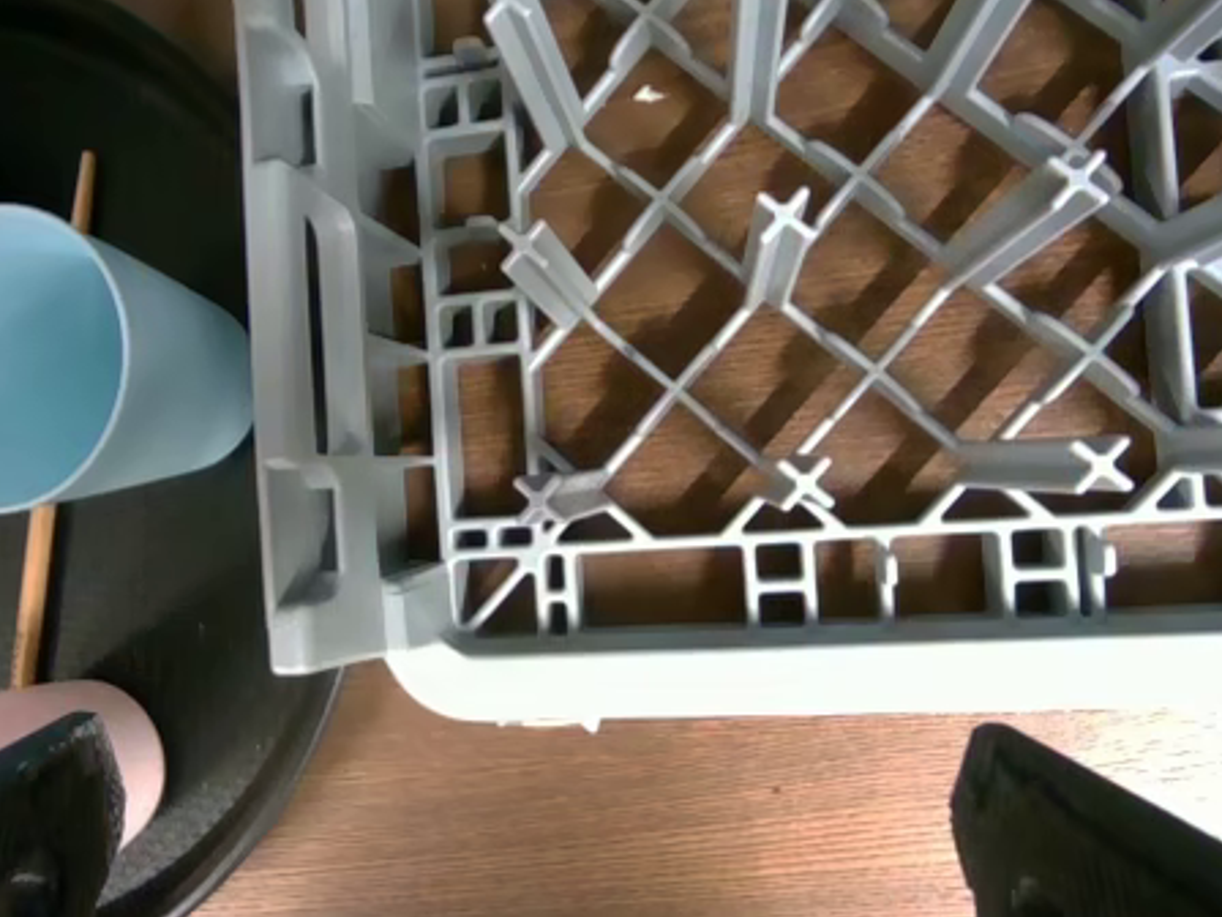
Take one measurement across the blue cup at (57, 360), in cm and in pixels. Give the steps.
Real size ≈ 7.2 cm
Endpoints: (27, 208), (85, 497)
Size in pixels = √((85 - 27)² + (497 - 208)²) = 295 px
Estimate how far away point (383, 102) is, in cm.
23.9
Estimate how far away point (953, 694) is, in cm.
22.7
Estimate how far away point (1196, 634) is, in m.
0.217
